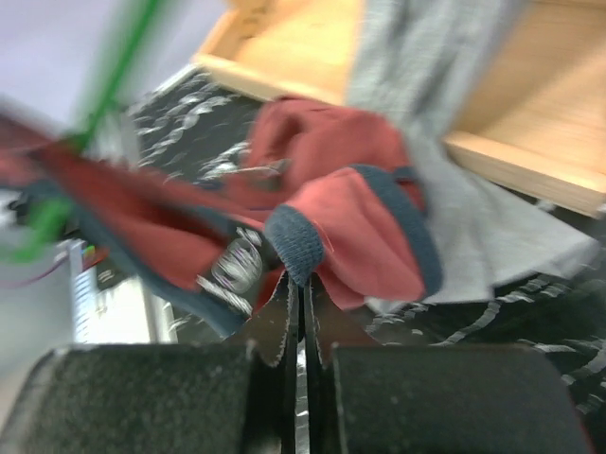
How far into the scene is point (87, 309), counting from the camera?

57.3 cm

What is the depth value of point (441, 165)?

36.1 cm

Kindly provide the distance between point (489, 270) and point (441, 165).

10.9 cm

